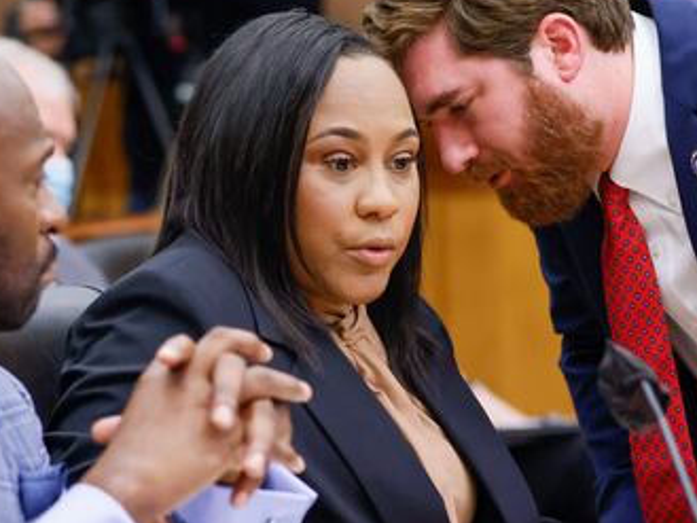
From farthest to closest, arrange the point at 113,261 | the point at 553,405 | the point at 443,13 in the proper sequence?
the point at 553,405
the point at 113,261
the point at 443,13

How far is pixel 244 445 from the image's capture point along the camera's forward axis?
3.02 metres

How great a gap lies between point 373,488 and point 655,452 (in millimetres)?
1210

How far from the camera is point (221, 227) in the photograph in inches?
165

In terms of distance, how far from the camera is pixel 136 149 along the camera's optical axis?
42.3 ft

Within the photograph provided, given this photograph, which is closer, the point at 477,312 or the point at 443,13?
the point at 443,13

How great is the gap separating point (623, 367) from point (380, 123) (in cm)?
97

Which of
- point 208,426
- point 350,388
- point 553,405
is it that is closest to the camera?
point 208,426

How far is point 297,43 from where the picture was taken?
4248mm

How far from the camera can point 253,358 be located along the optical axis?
3039 millimetres

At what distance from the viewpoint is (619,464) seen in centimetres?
536

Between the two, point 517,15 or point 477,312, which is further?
point 477,312

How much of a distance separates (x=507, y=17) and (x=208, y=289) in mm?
1037

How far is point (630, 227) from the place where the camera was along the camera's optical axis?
16.6 ft

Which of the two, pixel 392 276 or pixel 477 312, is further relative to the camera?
pixel 477 312

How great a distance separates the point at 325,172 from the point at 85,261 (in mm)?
2879

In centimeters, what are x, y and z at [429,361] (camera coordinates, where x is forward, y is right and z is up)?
(452, 9, -12)

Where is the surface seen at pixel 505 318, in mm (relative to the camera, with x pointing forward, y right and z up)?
(12567, 510, -186)

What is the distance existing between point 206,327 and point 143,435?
0.94 meters

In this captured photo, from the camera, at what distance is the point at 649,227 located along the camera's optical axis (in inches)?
200

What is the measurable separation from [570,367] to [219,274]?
1543 mm

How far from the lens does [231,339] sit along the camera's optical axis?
3015 mm

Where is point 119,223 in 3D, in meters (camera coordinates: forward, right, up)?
(9.89, -0.59, 0.10)
